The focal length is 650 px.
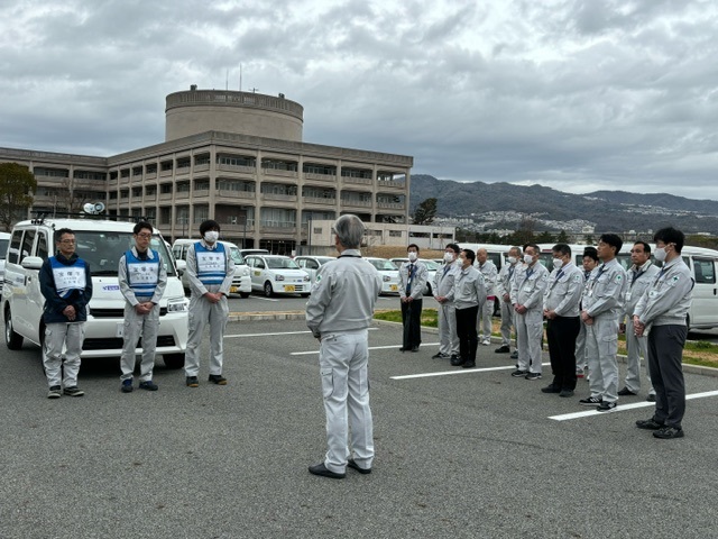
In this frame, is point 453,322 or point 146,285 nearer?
point 146,285

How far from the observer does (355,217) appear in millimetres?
4855

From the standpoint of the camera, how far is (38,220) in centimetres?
983

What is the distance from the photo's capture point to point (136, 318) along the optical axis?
783cm

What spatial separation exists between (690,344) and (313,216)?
6716 cm

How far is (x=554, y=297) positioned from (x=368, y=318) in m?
4.38

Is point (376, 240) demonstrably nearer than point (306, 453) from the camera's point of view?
No

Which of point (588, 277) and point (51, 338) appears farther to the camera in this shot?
point (588, 277)

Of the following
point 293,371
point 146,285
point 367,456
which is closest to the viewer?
point 367,456

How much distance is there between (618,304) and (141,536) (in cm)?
604

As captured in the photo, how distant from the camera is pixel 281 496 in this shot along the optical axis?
14.7 ft

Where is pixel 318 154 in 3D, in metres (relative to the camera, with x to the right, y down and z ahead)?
(-4.96, -13.94, 79.38)

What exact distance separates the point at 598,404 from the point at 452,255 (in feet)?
13.9

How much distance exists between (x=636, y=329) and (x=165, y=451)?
468cm

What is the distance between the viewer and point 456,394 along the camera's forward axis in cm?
820

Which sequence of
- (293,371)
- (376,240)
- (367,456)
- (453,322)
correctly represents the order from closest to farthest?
(367,456) → (293,371) → (453,322) → (376,240)

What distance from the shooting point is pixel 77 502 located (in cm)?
427

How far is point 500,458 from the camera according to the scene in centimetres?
549

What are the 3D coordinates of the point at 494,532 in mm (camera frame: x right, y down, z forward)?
(820, 1595, 3971)

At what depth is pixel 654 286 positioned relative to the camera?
262 inches

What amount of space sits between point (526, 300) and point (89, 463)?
641cm

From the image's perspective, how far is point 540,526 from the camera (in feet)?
13.4

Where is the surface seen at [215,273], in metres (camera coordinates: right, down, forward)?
(-1.84, 0.05, 8.41)
